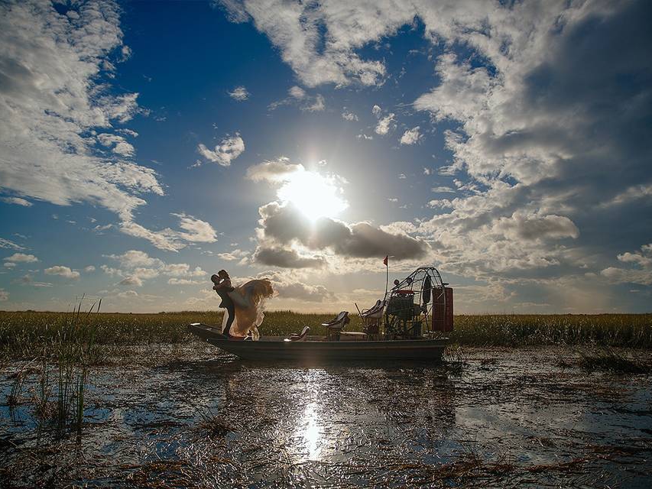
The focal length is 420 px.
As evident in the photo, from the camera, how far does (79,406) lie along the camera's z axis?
19.2 feet

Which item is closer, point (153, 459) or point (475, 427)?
point (153, 459)

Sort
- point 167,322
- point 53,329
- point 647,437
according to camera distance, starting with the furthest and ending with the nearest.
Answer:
point 167,322, point 53,329, point 647,437

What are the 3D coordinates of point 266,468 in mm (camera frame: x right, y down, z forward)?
(-682, 2570, 4776)

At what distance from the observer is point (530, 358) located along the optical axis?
14.8 metres

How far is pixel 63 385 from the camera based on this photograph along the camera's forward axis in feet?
30.0

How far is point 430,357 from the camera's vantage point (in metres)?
13.9

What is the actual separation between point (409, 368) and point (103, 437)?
8777 millimetres

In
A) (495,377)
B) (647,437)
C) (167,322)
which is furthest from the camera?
(167,322)

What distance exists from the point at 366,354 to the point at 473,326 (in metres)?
10.1

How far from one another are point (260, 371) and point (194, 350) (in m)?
5.34

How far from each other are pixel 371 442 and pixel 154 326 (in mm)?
16952

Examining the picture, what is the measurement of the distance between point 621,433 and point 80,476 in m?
7.30

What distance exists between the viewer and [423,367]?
12852 mm

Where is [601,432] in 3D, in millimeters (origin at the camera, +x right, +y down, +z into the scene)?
(4127, 2833, 6393)

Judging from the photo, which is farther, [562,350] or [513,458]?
[562,350]

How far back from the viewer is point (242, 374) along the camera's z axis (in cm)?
1110

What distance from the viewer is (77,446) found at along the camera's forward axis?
5.33m

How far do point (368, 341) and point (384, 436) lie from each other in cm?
747

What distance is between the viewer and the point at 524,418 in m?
7.16

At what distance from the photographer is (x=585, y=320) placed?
952 inches

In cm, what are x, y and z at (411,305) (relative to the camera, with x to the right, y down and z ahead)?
(288, 208, 1424)

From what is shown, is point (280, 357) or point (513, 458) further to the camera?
point (280, 357)
